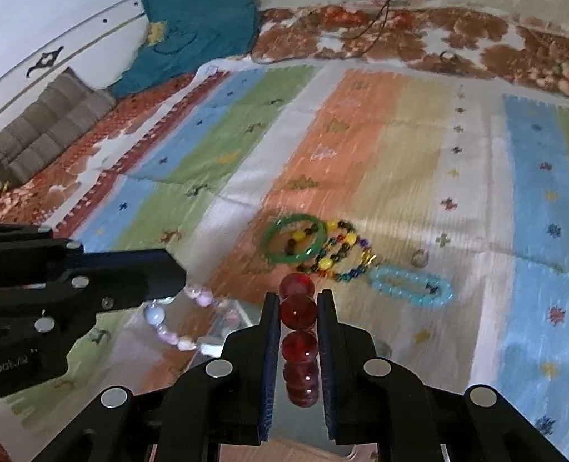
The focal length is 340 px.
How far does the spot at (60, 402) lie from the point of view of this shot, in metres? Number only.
0.288
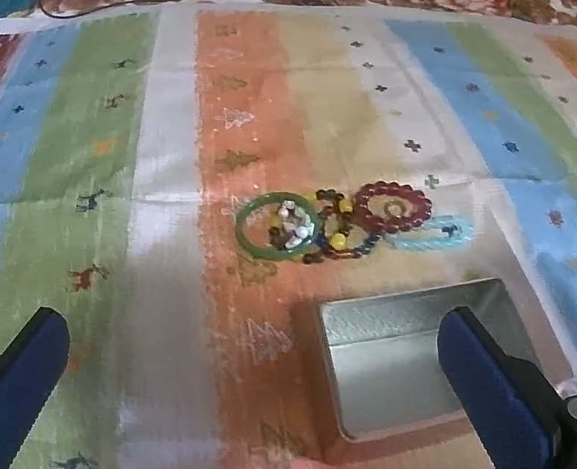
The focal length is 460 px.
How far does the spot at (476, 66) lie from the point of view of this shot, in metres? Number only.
0.631
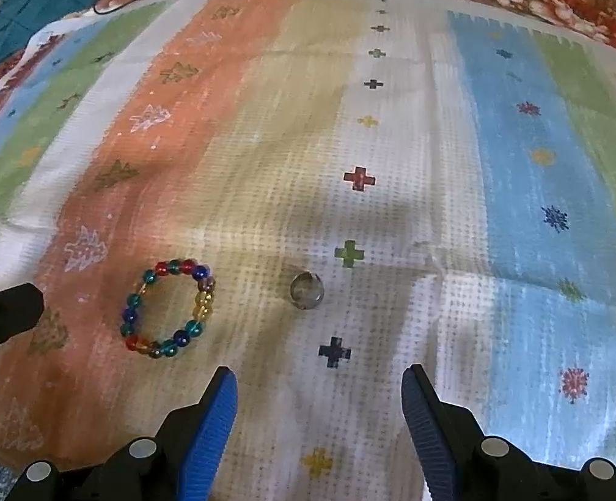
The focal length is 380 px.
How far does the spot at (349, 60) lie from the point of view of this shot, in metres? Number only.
0.322
